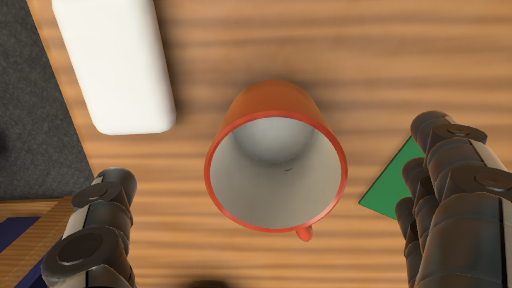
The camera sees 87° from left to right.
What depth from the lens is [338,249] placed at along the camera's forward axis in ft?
1.048

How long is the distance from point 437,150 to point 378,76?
0.161 m

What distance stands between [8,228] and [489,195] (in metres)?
1.608

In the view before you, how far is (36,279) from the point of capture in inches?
45.62

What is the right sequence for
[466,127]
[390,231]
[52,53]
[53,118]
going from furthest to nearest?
1. [53,118]
2. [390,231]
3. [52,53]
4. [466,127]

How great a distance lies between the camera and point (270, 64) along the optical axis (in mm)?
231

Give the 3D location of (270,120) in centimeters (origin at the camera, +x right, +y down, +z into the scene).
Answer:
(1.3, -2.2, 24.7)

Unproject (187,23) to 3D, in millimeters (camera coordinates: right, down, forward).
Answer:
(-56, -99, 220)

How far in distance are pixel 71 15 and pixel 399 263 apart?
0.409 m

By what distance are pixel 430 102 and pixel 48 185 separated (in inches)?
58.63

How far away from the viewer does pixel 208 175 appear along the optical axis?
0.556 feet

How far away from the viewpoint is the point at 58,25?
203 mm

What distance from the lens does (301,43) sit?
223 millimetres

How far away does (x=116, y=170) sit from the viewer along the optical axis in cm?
13.2

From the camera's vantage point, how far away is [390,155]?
264 mm

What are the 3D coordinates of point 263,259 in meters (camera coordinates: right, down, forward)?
(0.009, 0.143, 0.332)

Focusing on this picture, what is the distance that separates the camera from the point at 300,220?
187 mm

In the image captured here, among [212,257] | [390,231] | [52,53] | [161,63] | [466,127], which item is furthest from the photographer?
[212,257]

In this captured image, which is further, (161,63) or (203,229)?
(203,229)

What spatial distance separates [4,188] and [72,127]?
1.702ft

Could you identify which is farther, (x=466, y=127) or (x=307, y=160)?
(x=307, y=160)

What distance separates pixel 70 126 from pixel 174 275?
100.8cm

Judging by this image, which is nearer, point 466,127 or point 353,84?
point 466,127
